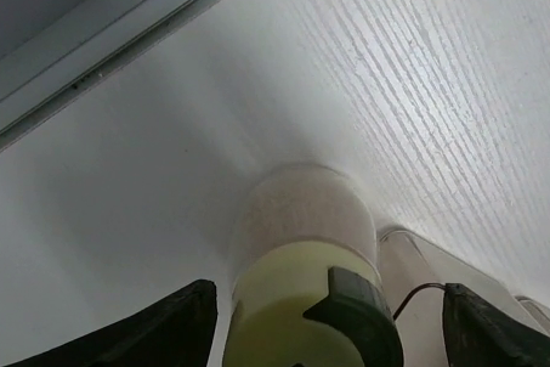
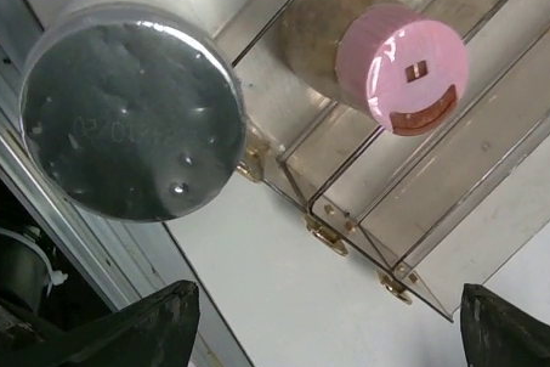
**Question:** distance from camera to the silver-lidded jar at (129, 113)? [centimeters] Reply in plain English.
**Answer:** 12.4 centimeters, roughly.

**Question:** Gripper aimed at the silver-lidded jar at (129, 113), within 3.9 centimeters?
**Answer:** No

